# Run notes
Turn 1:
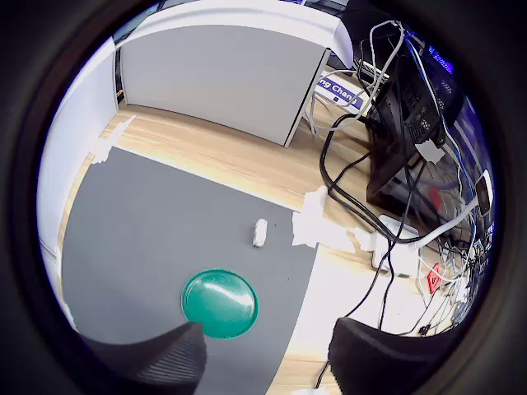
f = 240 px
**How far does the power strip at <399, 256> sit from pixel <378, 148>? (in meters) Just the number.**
0.178

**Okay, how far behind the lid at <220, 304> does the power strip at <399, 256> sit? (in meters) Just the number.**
0.054

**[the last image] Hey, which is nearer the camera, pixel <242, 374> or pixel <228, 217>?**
pixel <242, 374>

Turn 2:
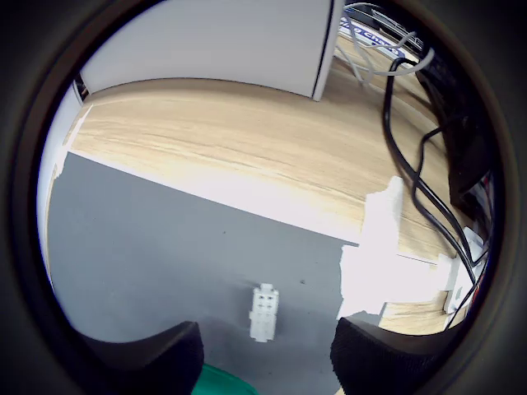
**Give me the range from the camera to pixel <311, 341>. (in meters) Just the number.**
0.106

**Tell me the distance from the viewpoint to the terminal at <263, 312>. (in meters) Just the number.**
0.101

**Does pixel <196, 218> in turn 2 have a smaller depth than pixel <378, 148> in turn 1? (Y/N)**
Y

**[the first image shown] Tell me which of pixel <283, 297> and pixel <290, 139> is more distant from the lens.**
pixel <290, 139>

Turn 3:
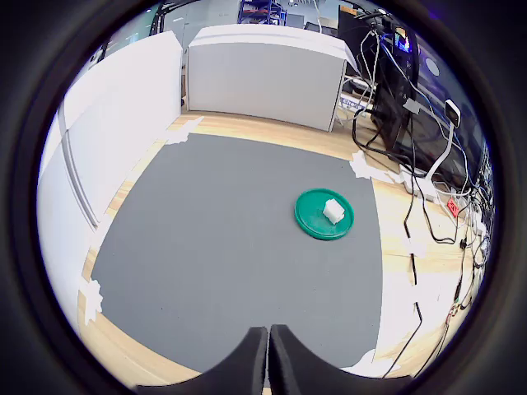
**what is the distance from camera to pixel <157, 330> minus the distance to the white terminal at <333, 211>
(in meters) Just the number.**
-0.117

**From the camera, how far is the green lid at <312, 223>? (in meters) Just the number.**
0.303

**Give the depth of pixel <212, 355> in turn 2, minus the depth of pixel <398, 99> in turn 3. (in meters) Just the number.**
-0.261

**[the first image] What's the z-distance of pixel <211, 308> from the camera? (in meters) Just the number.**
0.227

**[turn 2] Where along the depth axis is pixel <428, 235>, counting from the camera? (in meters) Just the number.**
0.124

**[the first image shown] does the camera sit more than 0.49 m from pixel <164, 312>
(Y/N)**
N

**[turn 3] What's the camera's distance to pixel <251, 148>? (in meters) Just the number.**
0.405

